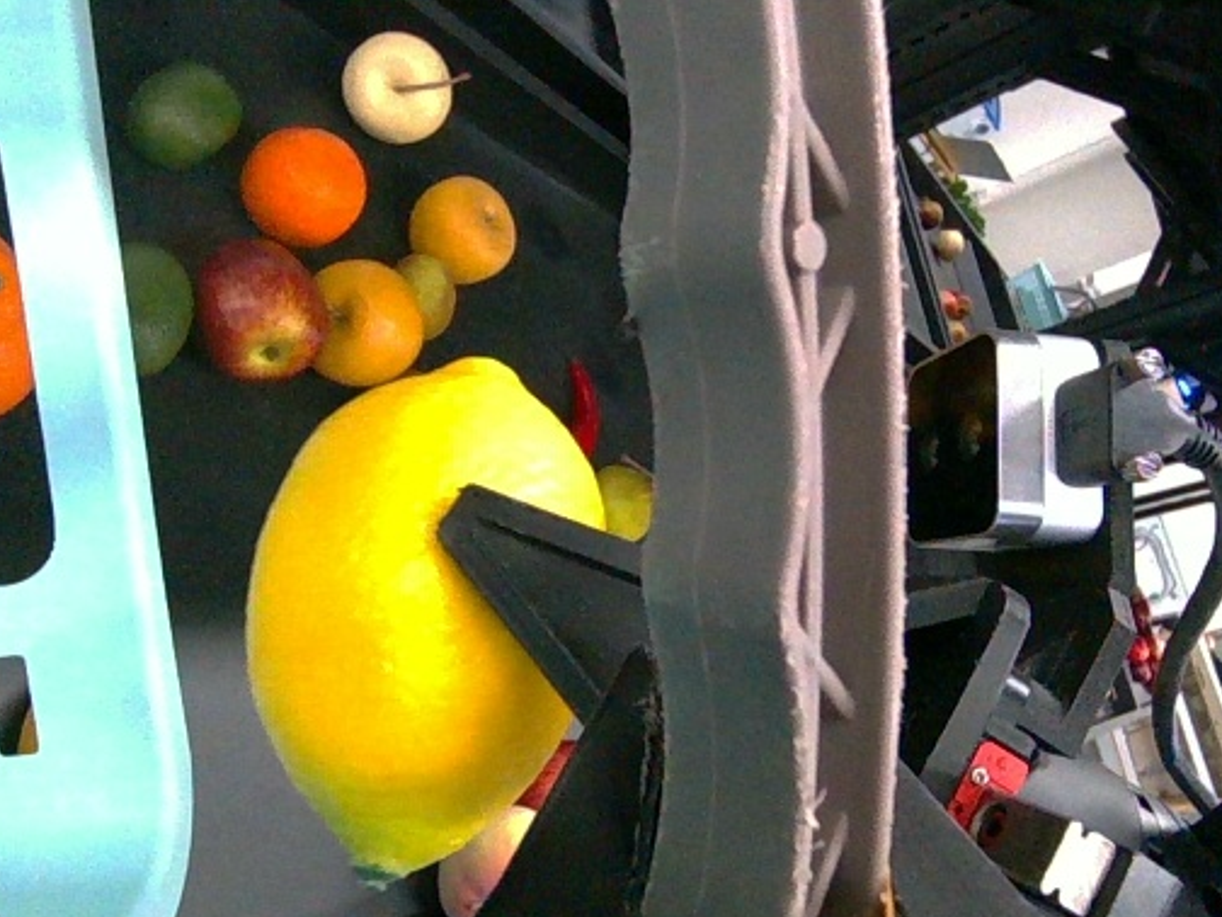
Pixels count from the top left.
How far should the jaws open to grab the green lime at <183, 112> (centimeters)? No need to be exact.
~7 cm
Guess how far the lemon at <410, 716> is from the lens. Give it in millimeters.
~148 mm
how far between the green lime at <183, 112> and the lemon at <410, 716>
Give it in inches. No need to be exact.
~21 in
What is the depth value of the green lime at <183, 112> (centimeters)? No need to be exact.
~57 cm
